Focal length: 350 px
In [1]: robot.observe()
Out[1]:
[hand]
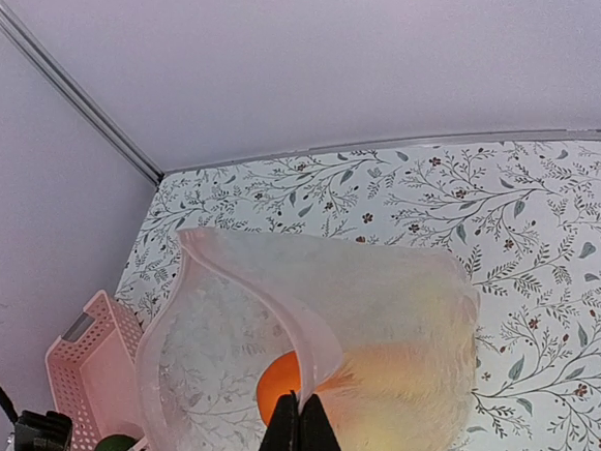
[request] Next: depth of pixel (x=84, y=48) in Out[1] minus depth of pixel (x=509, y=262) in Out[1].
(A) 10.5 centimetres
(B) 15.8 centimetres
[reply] (A) 10.5 centimetres
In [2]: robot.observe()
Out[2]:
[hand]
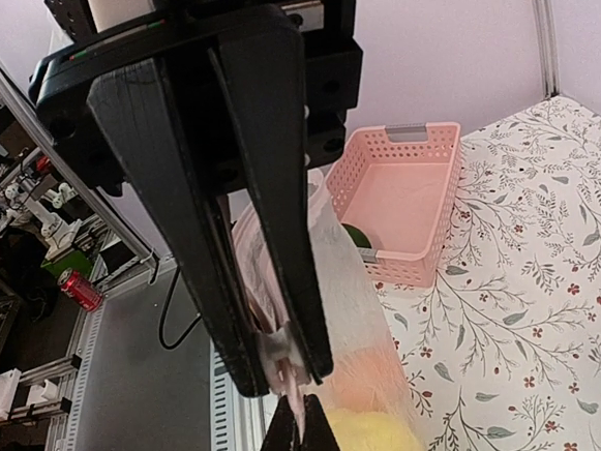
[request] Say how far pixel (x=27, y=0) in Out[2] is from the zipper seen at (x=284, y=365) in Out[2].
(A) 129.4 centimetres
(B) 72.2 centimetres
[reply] (B) 72.2 centimetres
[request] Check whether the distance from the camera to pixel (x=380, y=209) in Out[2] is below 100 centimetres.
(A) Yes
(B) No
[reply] (A) Yes
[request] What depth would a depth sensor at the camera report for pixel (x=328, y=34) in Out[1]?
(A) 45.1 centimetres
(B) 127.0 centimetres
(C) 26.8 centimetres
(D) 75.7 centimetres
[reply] (A) 45.1 centimetres
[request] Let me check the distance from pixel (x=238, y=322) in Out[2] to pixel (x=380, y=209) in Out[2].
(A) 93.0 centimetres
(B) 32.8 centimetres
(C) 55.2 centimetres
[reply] (C) 55.2 centimetres
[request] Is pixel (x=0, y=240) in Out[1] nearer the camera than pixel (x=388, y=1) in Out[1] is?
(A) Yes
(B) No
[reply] (B) No
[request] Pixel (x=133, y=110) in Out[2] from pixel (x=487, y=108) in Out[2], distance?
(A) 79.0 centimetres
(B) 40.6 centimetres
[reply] (A) 79.0 centimetres
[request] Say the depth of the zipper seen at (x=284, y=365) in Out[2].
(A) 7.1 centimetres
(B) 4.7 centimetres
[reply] (A) 7.1 centimetres
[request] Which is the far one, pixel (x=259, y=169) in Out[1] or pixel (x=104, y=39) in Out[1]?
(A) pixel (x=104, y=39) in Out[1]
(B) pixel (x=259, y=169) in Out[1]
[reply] (B) pixel (x=259, y=169) in Out[1]
